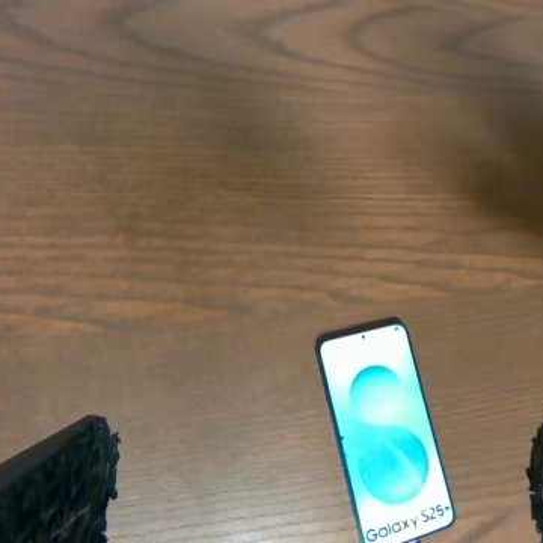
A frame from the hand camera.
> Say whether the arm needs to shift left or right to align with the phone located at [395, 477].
right
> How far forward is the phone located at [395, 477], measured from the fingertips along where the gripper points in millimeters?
~189 mm
